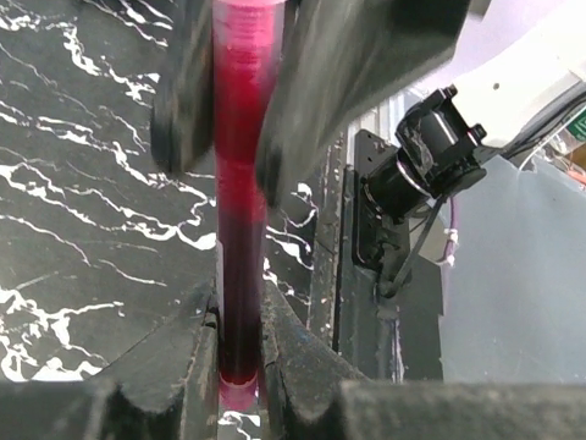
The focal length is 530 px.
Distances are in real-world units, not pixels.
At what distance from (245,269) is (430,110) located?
0.434 meters

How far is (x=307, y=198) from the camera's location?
545 millimetres

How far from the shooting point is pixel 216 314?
0.377 feet

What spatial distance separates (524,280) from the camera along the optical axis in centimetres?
68.6

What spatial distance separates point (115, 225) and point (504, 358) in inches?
16.92

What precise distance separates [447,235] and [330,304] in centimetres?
22.2

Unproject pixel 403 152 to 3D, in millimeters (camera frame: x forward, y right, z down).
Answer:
(552, 112, -69)

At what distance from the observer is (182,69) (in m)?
0.076

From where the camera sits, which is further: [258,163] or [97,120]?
[97,120]

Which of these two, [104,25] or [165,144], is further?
[104,25]

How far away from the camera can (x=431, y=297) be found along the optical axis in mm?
567

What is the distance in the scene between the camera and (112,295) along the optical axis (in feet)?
1.224

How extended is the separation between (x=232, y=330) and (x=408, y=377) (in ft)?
1.348

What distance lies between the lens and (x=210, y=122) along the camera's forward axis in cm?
8.3

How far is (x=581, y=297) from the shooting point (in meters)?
0.744

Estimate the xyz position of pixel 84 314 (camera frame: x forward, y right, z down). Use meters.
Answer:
(0.354, -0.144, 0.066)

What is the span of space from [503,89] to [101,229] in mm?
353

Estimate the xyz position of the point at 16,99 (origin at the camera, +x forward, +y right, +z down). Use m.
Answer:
(0.415, -0.227, -0.099)

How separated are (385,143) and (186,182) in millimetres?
292

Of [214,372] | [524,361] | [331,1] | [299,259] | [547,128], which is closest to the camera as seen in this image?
[331,1]

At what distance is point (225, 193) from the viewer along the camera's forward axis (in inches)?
3.62

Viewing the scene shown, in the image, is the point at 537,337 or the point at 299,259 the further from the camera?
the point at 537,337

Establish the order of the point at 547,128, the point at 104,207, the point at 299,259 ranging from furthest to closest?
the point at 547,128 → the point at 299,259 → the point at 104,207
